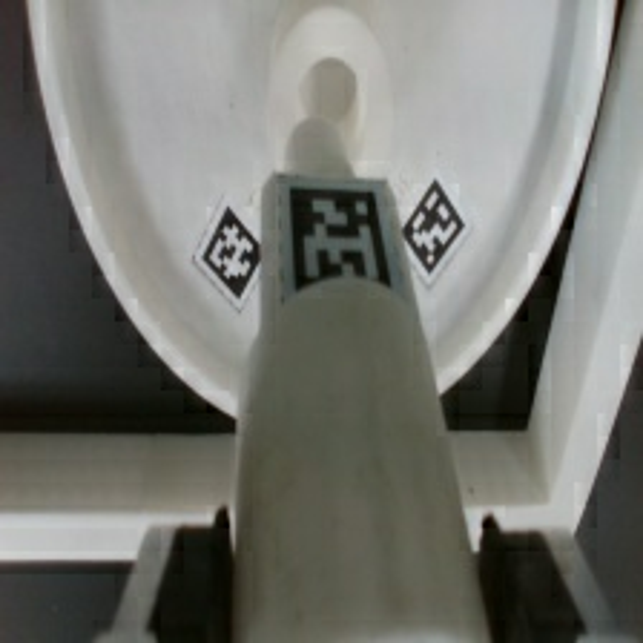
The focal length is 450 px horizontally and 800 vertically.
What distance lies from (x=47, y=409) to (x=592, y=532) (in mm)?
315

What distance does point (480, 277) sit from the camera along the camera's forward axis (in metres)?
0.209

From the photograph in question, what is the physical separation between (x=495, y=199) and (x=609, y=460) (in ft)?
0.443

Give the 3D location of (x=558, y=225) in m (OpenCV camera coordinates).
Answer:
(0.094, -0.021, 0.184)

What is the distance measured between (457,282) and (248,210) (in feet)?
0.322

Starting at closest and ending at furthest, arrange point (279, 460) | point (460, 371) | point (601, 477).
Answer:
point (279, 460) < point (460, 371) < point (601, 477)

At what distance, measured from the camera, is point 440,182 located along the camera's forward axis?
0.195m

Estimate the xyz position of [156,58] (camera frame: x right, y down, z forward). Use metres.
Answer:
(-0.063, -0.054, 0.169)

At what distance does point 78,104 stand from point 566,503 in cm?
24.0

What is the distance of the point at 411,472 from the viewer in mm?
76

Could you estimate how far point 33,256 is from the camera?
0.645 feet

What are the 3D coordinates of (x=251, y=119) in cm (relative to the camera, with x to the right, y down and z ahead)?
(-3.0, -4.4, 18.2)

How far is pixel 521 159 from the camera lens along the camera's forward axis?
19.0 centimetres

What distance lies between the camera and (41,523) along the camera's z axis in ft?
0.694

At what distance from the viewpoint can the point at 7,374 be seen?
21.7 centimetres

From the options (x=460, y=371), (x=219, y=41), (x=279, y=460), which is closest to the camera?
(x=279, y=460)

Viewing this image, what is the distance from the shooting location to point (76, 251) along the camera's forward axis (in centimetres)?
19.7

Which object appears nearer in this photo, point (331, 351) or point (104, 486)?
point (331, 351)

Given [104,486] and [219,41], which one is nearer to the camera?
[219,41]

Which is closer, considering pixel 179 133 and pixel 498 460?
pixel 179 133

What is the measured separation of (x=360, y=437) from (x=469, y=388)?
0.176 metres

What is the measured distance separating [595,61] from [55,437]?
257 millimetres

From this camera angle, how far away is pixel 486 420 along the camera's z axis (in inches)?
9.70
